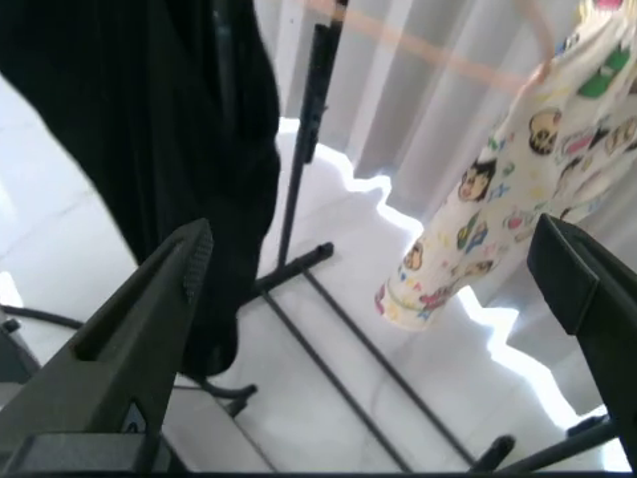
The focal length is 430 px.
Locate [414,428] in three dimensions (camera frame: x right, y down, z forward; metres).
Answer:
(0.241, 0.471, 1.057)

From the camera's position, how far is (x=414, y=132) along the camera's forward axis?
1.274 meters

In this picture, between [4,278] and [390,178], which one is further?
[390,178]

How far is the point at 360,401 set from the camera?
1080 millimetres

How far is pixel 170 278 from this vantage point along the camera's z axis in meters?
0.140

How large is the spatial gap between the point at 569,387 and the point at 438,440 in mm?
402

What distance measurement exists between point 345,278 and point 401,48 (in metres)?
0.660

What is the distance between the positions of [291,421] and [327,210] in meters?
0.672

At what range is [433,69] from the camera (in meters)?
1.120

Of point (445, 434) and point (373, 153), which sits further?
point (373, 153)

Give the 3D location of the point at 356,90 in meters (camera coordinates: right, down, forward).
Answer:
(0.118, -0.454, 1.316)

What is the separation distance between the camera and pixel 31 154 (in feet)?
4.438

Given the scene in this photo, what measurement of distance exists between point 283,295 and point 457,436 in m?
0.586

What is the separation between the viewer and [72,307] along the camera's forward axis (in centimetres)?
110.4

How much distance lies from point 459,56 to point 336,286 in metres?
0.696

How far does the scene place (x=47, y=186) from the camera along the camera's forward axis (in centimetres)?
129.5

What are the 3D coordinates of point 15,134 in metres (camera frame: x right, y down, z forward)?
(-0.950, -0.327, 1.387)

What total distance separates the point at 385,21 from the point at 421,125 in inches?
11.34

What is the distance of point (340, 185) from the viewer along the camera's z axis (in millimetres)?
1495

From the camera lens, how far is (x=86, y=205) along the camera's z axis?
1.280 m
